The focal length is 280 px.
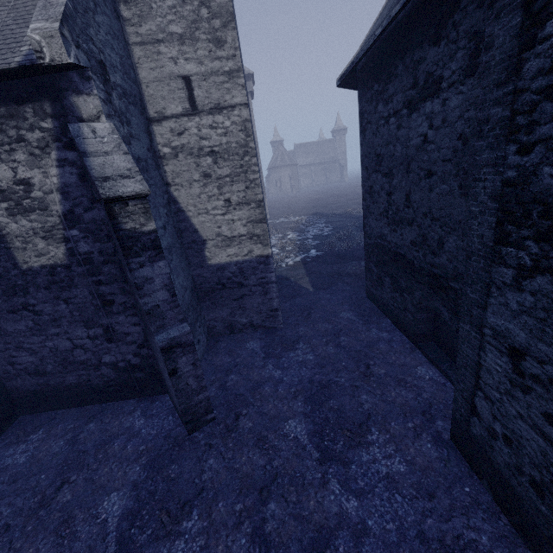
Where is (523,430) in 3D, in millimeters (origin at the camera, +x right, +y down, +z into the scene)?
(2863, 1790, 3209)

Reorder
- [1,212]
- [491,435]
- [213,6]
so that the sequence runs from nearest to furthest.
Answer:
[491,435], [1,212], [213,6]

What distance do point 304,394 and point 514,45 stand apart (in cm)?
633

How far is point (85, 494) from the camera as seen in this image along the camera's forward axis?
4863 mm

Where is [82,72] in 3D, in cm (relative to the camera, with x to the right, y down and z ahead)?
(-330, -347, 470)

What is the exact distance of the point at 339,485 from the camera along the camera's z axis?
440 cm

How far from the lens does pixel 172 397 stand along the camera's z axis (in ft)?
19.8

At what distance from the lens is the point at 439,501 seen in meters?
4.00

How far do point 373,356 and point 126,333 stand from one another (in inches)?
240

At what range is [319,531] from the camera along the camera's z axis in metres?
3.88

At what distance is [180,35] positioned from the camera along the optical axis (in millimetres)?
6492

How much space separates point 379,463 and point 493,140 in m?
4.93

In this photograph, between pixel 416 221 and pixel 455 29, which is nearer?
pixel 455 29

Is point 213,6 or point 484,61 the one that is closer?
point 484,61

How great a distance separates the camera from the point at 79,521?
4461 millimetres

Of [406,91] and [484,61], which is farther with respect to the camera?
[406,91]

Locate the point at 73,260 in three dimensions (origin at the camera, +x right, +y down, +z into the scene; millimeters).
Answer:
(-4243, -333, 5766)

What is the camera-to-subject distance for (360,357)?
285 inches

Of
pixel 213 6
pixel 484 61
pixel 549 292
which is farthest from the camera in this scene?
pixel 213 6

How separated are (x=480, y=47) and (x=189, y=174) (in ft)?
21.0

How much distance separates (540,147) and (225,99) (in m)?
6.66

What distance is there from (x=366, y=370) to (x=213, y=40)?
8.71 m

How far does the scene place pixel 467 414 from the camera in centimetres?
422
